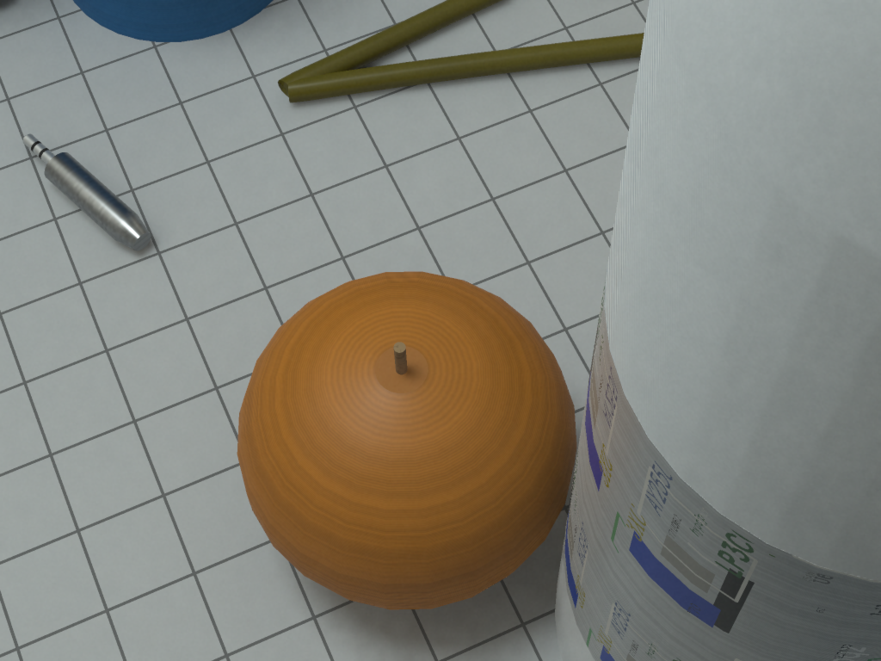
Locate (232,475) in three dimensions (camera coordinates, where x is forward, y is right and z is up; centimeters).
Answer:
(39.2, -5.3, -3.7)

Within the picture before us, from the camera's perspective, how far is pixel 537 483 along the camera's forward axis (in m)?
0.332

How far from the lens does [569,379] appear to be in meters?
0.403

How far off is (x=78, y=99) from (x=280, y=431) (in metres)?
0.166

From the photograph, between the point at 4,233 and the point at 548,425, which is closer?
the point at 548,425

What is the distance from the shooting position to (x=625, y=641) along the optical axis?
298mm

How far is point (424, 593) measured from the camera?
13.18 inches

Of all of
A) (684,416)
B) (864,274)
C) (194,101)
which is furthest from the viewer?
(194,101)

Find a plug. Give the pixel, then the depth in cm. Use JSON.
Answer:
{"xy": [91, 196], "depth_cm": 42.2}

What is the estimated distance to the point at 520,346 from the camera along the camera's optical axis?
33.8 centimetres

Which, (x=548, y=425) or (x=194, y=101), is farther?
(x=194, y=101)

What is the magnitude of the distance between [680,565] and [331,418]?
0.100 meters

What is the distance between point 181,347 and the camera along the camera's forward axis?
41.0cm

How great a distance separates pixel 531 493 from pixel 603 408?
0.282 feet

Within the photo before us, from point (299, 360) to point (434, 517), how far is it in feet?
0.149

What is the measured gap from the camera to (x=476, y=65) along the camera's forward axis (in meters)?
0.445

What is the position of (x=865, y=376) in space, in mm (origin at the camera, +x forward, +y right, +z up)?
(170, 47, -5)

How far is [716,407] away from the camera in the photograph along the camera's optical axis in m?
0.199
